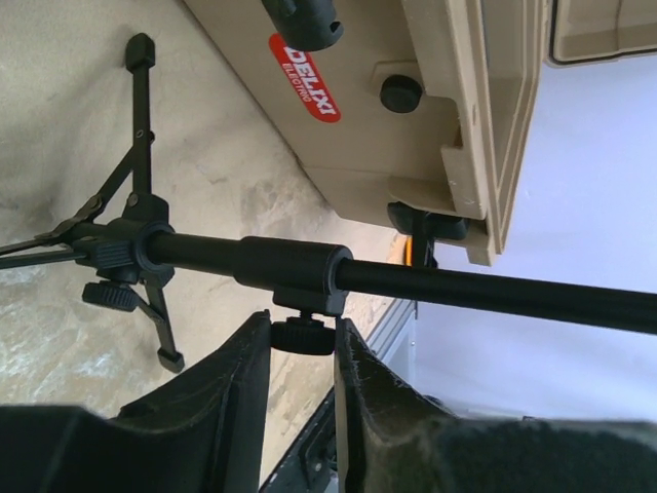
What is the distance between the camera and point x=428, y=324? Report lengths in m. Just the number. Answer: 0.825
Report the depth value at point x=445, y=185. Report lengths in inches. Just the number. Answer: 12.8
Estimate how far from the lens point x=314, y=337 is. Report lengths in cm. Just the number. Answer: 13.8
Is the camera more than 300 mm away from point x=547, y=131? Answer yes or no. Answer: Yes.
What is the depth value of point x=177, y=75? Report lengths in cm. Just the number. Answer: 27.2
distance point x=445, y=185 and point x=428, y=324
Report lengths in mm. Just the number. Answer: 544
